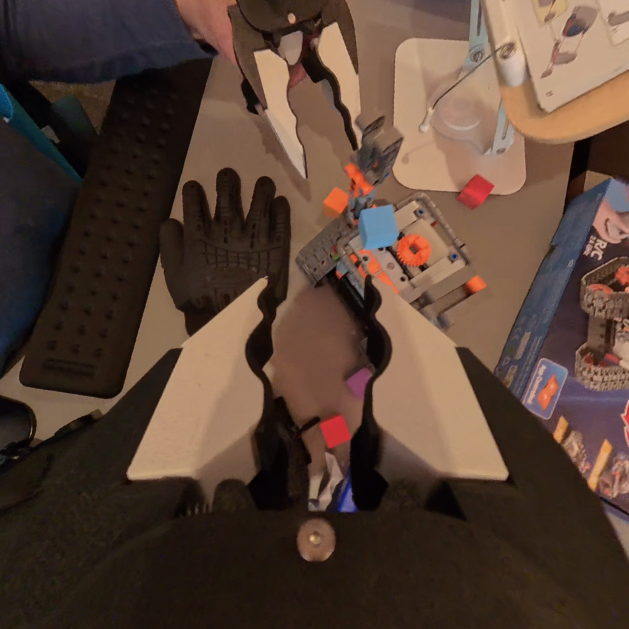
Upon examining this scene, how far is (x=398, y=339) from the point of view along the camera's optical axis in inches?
3.79

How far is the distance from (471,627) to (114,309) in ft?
1.35

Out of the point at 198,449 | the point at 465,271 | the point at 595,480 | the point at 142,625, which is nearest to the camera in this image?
the point at 142,625

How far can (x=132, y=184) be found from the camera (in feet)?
1.29

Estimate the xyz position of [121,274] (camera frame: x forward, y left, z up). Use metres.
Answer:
(0.376, 0.217, 0.047)

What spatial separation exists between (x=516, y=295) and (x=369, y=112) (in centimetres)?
30.0

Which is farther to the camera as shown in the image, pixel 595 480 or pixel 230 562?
pixel 595 480

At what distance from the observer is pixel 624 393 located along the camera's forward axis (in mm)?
309

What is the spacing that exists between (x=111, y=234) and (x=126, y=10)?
216 mm

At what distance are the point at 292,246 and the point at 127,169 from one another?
0.21 metres

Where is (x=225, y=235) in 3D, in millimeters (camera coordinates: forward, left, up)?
(373, 100, 90)

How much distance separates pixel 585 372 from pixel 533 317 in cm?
7.1

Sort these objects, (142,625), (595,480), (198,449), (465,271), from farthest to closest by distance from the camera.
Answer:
(595,480) → (465,271) → (198,449) → (142,625)

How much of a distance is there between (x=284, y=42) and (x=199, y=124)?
0.634 ft

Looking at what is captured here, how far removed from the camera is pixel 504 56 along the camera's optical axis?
244 millimetres

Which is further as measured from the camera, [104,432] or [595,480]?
[595,480]

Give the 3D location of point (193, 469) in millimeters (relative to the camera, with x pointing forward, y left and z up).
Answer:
(63, 23, -29)

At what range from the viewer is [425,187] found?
41.0 centimetres

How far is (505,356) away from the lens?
1.202 feet

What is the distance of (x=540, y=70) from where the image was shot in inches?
9.21

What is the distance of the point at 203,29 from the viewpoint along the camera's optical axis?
1.023ft

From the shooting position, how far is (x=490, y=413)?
0.07 meters
